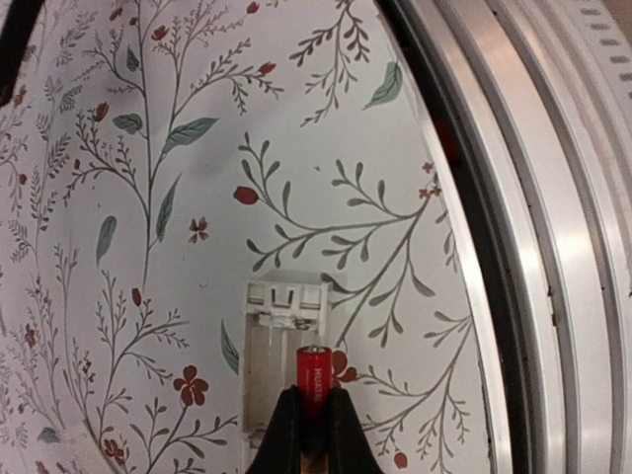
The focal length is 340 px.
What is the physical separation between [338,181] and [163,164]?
8.2 cm

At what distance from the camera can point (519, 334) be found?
115mm

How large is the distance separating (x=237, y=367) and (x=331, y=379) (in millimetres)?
55

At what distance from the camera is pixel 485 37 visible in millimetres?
127

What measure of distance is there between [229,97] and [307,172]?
0.176 feet

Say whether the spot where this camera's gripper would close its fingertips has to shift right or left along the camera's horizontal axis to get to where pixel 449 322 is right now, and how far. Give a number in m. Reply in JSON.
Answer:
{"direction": "right", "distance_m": 0.052}

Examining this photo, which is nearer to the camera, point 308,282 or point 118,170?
point 308,282

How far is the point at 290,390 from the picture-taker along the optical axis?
88 mm

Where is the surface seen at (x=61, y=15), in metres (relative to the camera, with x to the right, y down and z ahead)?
(-0.207, -0.179, 0.183)

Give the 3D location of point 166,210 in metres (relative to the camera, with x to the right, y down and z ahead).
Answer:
(-0.066, -0.010, 0.142)

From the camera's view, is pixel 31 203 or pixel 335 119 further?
pixel 31 203

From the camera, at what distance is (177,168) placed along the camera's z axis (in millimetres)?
144

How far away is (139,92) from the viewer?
15.4 centimetres

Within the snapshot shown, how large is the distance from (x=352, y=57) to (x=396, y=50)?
0.021 meters

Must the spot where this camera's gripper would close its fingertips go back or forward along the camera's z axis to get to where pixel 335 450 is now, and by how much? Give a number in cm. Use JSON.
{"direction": "back", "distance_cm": 3.0}

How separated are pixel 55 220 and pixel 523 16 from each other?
27.7cm

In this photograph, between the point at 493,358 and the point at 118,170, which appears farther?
the point at 118,170

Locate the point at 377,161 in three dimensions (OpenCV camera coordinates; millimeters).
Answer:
(26, -28, 130)

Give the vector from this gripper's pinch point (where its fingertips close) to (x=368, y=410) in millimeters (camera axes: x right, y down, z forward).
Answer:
(22, 18, 25)

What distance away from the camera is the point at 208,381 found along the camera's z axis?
130 mm

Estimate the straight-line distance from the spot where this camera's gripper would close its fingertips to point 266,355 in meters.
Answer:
0.033

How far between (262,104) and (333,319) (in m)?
0.096

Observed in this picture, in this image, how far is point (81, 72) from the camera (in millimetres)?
166

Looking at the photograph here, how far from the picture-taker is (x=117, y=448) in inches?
5.26

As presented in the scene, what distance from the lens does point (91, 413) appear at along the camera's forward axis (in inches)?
5.43
